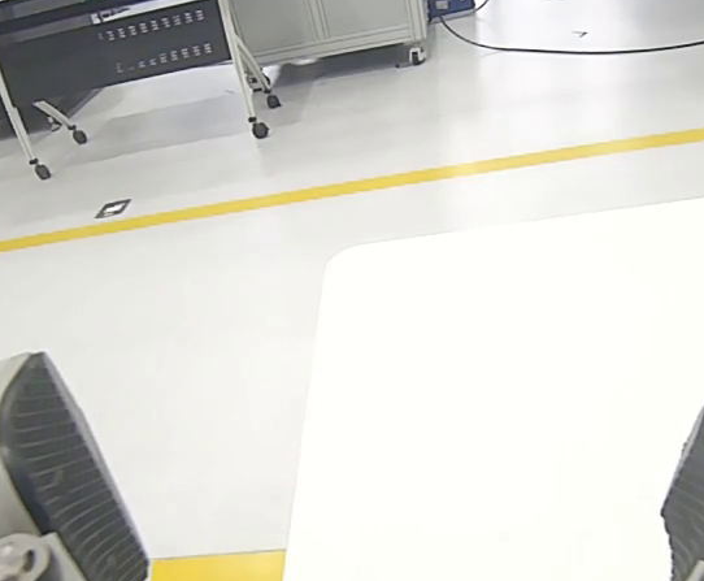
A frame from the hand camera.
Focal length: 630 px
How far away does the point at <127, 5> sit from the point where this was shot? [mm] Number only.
2811
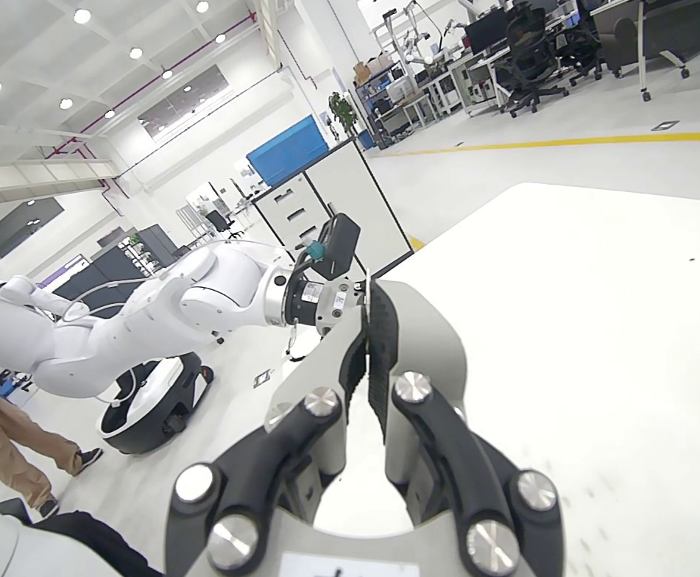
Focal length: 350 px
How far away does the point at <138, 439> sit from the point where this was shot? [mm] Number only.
2392
